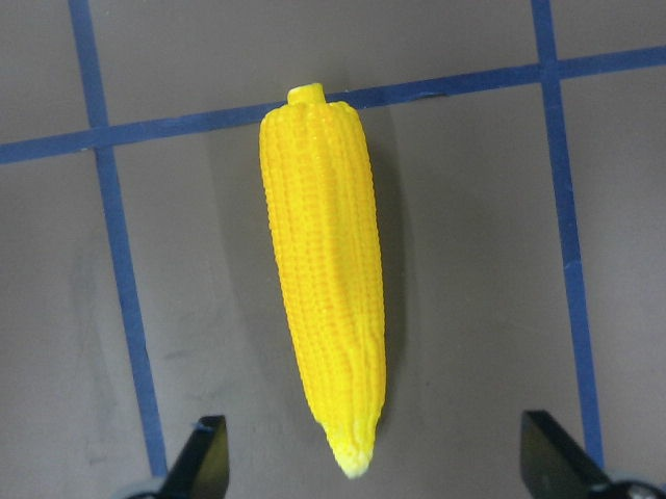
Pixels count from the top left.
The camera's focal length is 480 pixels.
Check: point (535,334) nearer than 520 millimetres to camera?
1: Yes
2: No
=> 1
Point (351,101): less than 200 millimetres from camera?
1: No
2: Yes
=> 1
Is point (546,299) nearer to the camera than point (569,464), or the other way round?
1: point (546,299)
2: point (569,464)
=> 2
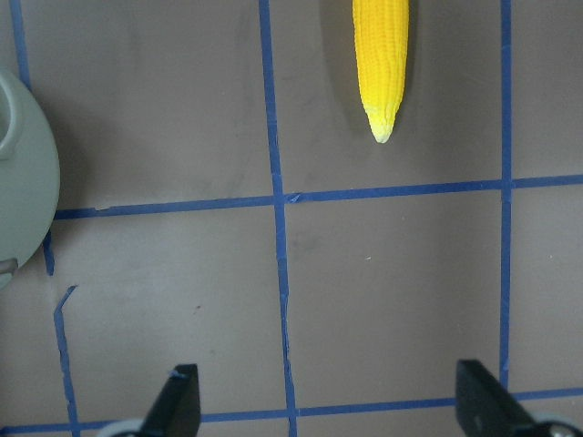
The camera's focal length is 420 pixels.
Check: point (261,243) nearer than 300 millimetres to camera?
1: No
2: Yes
=> 1
Point (134,168): less than 290 millimetres from camera?
1: Yes
2: No
=> 2
